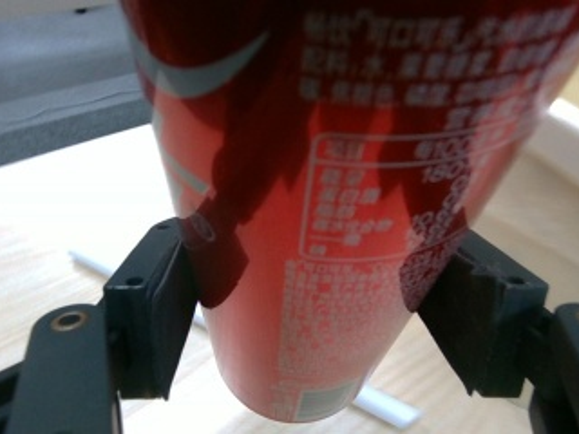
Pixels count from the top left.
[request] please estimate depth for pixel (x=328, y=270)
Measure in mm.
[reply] 63 mm
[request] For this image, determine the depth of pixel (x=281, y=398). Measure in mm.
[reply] 95 mm
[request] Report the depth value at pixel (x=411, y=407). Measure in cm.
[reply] 21.1 cm
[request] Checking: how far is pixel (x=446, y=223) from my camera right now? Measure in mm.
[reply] 61 mm
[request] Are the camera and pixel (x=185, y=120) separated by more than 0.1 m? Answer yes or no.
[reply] no
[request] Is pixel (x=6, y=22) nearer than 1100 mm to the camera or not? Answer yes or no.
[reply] no
